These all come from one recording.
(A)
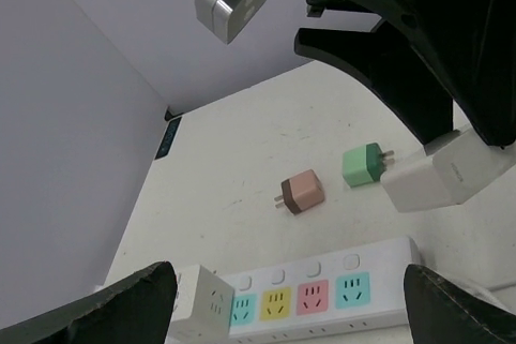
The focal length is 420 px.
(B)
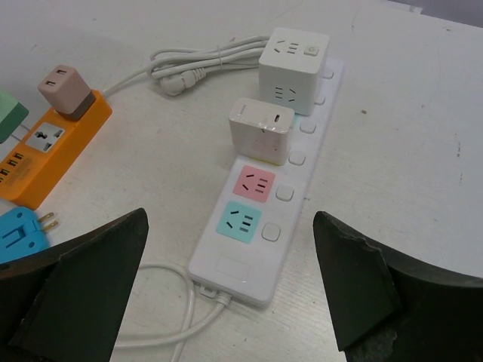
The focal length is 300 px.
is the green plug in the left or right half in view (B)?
Left
